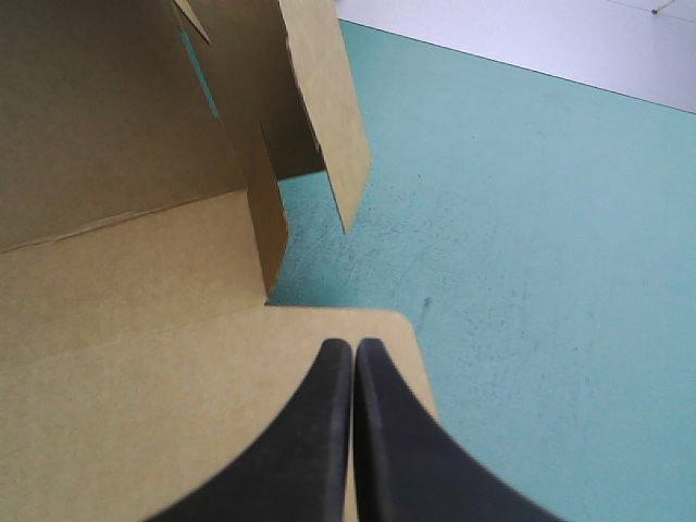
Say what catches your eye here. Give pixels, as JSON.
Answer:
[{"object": "lid", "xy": [140, 414]}]

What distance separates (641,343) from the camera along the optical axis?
1.577 ft

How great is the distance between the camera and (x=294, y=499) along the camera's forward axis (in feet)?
0.207

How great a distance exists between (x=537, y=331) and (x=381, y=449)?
43.5cm

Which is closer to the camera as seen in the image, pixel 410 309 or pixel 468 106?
pixel 410 309

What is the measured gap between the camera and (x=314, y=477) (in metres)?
0.068

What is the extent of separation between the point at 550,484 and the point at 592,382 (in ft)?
0.314

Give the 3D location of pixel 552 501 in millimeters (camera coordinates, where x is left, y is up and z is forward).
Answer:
(-153, -197, 402)

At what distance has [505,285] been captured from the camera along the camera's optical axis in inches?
19.60

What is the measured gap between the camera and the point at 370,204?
1.750 feet

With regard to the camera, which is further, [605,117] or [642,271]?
[605,117]

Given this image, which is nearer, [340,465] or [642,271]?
[340,465]

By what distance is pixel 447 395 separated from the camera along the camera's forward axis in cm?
43.7

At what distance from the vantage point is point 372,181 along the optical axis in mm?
550

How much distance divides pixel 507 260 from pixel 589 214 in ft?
0.374

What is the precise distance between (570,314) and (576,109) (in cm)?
27.7

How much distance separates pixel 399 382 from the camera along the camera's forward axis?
0.320 feet

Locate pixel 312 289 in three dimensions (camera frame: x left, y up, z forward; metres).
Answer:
(0.030, -0.048, 0.477)
